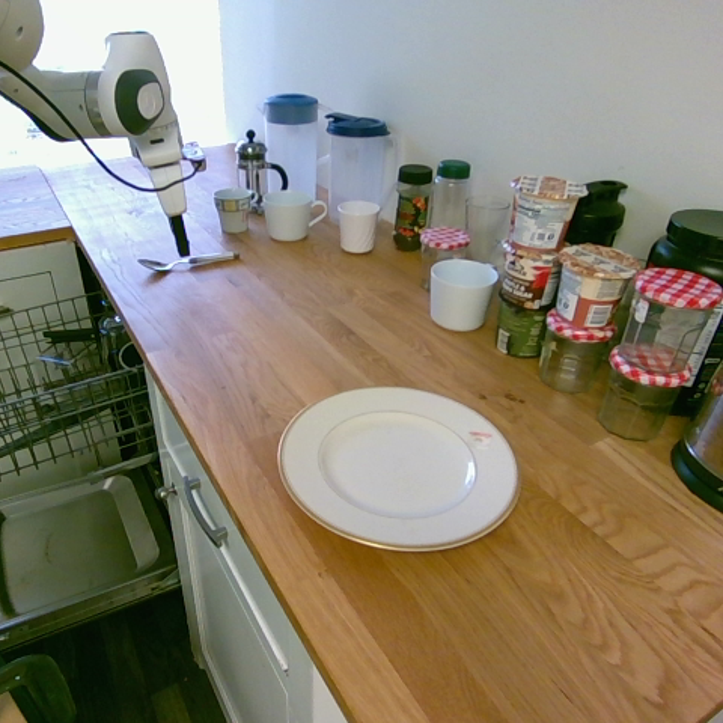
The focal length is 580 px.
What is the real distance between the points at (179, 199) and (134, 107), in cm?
15.4
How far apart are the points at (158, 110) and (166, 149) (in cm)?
5.9
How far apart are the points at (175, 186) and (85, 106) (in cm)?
16.6
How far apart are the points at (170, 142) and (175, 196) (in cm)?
8.2
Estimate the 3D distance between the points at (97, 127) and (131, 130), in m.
0.048
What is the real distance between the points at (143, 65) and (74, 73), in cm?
9.6
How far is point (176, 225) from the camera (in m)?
0.983
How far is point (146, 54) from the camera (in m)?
0.842
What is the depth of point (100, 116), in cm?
80.3
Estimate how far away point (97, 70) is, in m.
0.804
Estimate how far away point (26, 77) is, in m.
0.764
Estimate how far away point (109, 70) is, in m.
0.797
